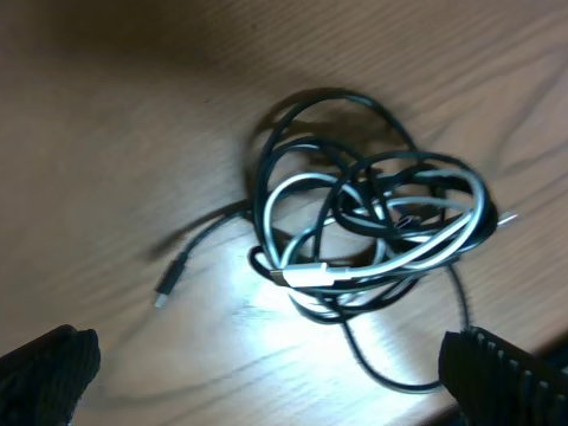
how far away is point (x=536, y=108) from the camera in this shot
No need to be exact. 26 cm.
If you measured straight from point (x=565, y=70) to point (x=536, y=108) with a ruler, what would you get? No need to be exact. 3 cm.
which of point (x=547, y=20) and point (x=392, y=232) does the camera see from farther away Point (x=547, y=20).
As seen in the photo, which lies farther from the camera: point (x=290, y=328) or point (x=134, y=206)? Point (x=290, y=328).
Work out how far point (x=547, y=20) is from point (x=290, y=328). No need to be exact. 26 cm.
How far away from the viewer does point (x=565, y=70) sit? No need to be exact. 26 cm.
